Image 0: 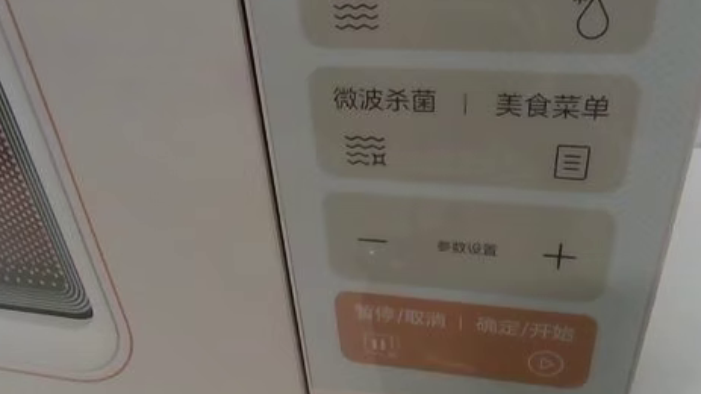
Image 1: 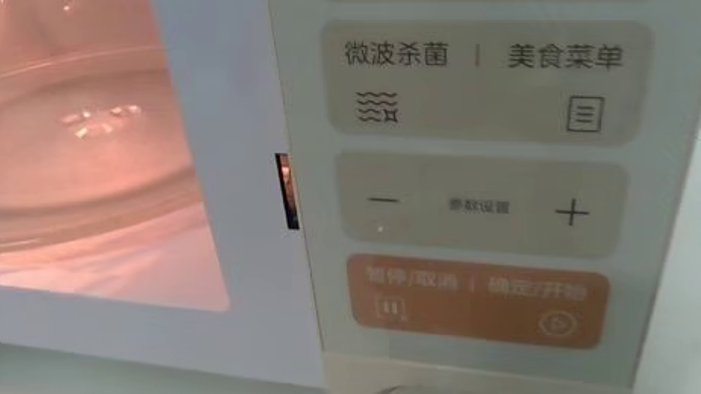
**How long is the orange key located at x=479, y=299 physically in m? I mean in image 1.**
About 0.060 m

